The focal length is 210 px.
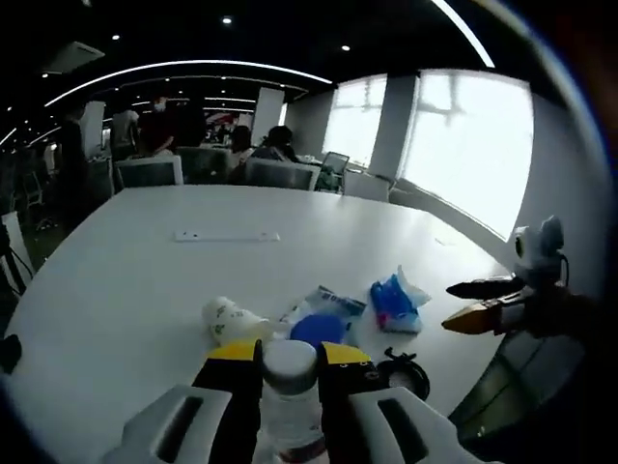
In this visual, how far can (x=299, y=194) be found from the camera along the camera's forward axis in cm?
101.8

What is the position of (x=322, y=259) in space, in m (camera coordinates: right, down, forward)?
(0.057, 0.036, 0.525)

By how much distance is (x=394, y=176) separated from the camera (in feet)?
8.70

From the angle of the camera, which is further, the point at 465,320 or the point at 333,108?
the point at 333,108

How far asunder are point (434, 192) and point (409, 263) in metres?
2.18

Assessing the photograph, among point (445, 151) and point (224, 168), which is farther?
point (445, 151)

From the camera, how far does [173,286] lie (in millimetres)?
350

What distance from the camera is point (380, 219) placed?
89.9cm

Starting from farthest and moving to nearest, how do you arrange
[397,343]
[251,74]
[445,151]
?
[251,74] → [445,151] → [397,343]

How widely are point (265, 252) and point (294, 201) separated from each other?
1.499 ft

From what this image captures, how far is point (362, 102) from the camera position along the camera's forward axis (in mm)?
3133

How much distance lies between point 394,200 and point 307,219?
2172 millimetres

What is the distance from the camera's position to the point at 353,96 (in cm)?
332.5

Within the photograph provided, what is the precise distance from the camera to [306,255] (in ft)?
1.74

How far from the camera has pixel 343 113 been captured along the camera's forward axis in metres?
3.71

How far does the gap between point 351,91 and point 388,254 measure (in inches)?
172.01

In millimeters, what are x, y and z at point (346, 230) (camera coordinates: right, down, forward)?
(165, -53, 716)

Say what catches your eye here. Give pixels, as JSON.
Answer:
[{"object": "clear plastic bottle", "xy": [289, 401]}]
